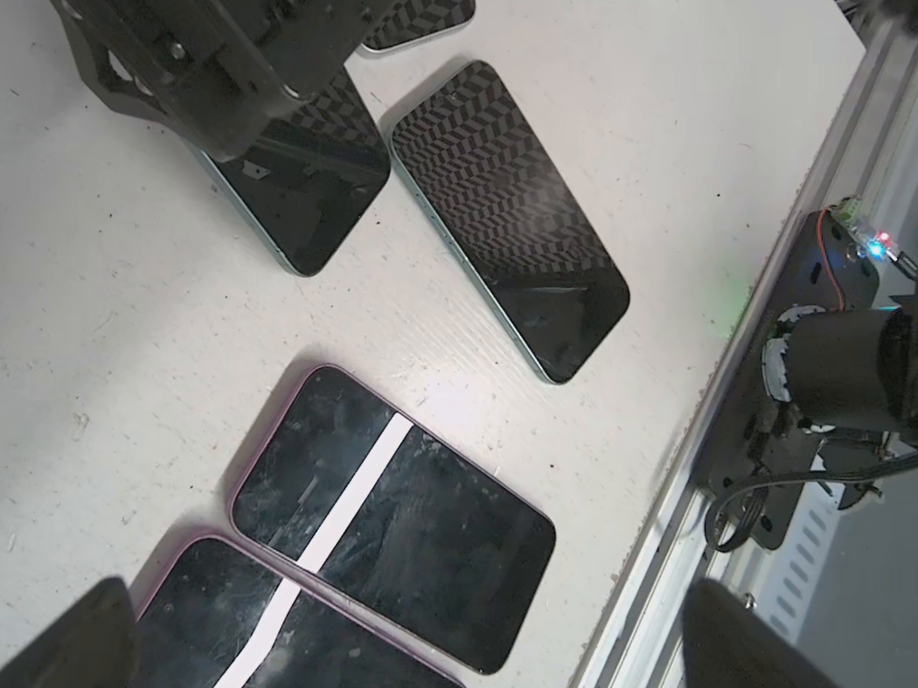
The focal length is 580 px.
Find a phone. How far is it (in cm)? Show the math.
Pixel: (482, 175)
Edges: (429, 95), (600, 343)
Size in the image = sqrt((600 - 429)**2 + (343 - 95)**2) = 301 px
Real size ~ 14.4 cm
Distance = focal length * real size / size in the image = 580 * 14.4 / 301 = 27.7 cm
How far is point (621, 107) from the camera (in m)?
0.333
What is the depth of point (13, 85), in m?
0.216
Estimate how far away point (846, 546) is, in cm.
36.8
